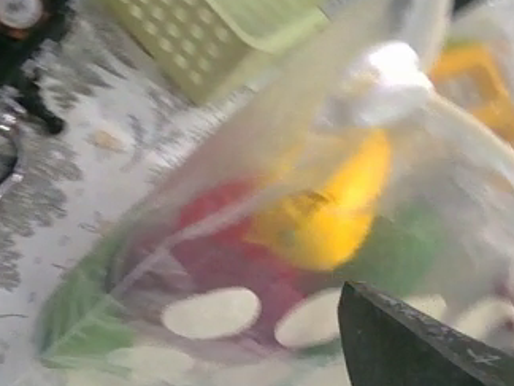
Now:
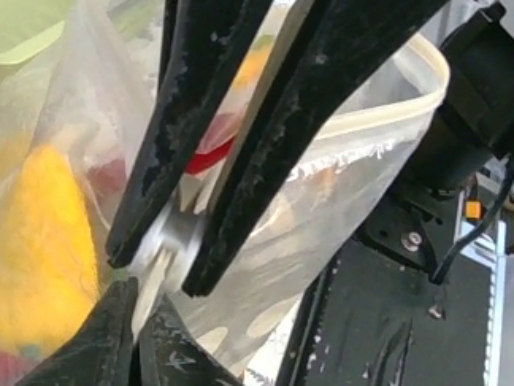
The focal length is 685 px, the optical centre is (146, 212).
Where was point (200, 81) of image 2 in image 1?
moved
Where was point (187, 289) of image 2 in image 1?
moved
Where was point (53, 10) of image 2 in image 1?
out of view
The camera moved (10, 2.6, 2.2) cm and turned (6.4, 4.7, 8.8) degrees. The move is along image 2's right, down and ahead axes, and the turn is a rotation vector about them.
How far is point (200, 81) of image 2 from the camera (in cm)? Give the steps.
In image 1: it moved, so can't triangulate
Depth ≈ 9.8 cm
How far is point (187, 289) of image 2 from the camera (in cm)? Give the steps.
In image 1: it moved, so can't triangulate
Depth ≈ 11.9 cm
